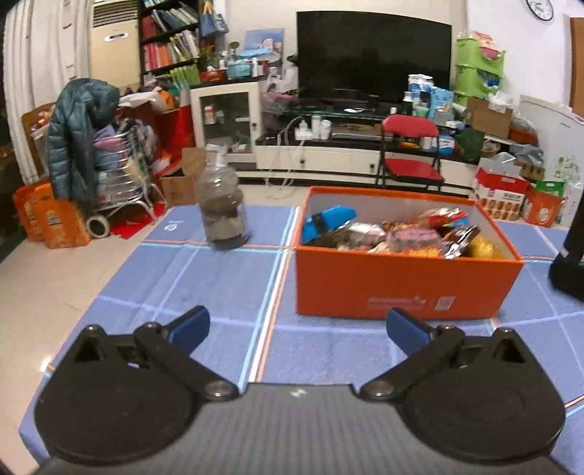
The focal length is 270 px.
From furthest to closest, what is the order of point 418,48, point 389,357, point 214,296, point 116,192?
point 418,48 > point 116,192 > point 214,296 > point 389,357

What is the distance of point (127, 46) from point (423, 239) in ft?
8.118

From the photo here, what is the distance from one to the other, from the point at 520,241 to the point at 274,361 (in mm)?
573

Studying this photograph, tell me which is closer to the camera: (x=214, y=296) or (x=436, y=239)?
(x=436, y=239)

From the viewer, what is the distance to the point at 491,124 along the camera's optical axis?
1.308 m

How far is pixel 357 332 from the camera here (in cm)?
31.6

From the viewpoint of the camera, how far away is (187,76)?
1.610m

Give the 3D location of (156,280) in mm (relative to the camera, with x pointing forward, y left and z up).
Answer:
(396, 235, -60)

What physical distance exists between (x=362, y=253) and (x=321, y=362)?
13.0 cm

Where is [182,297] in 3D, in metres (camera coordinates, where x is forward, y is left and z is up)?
(0.365, 0.172, -0.080)

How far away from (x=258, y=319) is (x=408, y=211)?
283 mm

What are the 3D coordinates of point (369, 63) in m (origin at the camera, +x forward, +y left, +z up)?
(1.433, -0.437, 1.146)

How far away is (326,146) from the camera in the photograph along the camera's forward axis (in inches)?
58.64

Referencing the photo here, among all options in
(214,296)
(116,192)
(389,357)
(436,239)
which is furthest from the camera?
(116,192)

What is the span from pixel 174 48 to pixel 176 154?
90.7cm

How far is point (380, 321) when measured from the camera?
0.329 m

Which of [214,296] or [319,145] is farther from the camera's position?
[319,145]

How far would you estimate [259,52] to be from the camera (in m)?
1.609

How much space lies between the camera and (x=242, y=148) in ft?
5.632

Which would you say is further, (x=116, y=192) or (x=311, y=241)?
(x=116, y=192)

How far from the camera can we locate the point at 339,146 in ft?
4.854

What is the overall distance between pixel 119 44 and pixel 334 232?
239.6 cm

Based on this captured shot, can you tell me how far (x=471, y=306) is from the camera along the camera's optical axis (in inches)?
11.64
